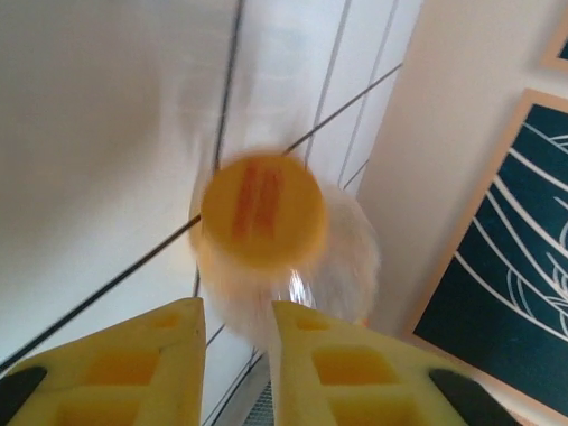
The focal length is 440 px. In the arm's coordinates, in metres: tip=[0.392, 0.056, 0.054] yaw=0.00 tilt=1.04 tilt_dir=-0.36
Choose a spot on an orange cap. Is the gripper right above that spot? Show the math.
Orange cap: pixel (263, 207)
Going straight down, the gripper lands at: (85, 230)
Error right in the image ≈ 0.041 m
Error up in the image ≈ -0.014 m (measured parallel to the ground, though from here the point appears above the landing spot)
Image right, in the arm's axes = (cos(yaw), sin(yaw)) = (cos(0.00), sin(0.00)) = (1.000, 0.000)
Image up, in the arm's axes = (-sin(yaw), cos(yaw)) = (0.000, 1.000)
Move = error right × image right + error up × image up = 0.041 × (1.000, 0.000) + (-0.014) × (0.000, 1.000) = (0.041, -0.014) m
Target = tip + move = (0.392, 0.056) + (0.041, -0.014) = (0.433, 0.042) m
Distance to move = √(0.041² + (-0.014)²) = 0.043 m
Lined up (within 0.02 m)? 0.043 ≥ 0.02, so no
